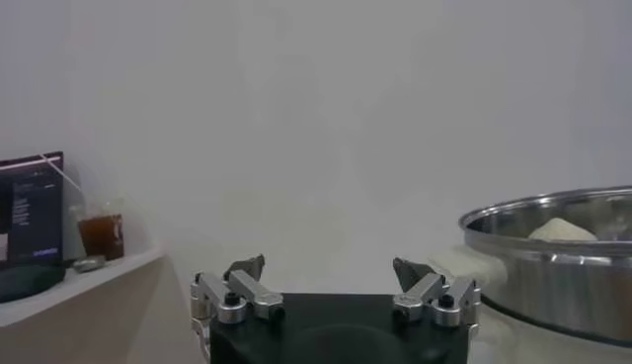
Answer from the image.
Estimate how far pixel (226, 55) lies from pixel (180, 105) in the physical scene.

approx 14.4 cm

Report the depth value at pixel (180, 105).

Depth: 69.1 cm.

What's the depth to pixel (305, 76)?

The depth is 66.5 cm.

